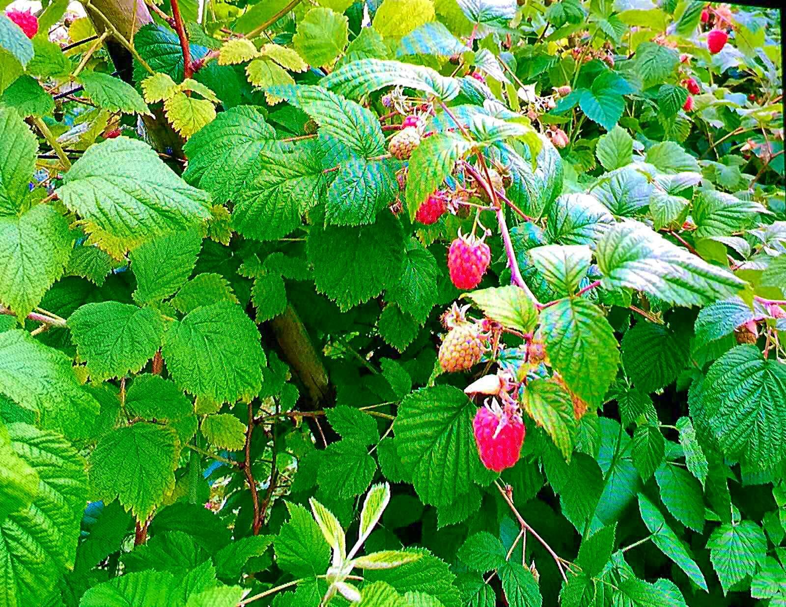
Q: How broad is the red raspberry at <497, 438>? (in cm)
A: 1.9 cm
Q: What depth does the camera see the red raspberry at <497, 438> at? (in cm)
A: 34.0 cm
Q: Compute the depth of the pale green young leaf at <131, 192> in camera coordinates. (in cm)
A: 35.2 cm
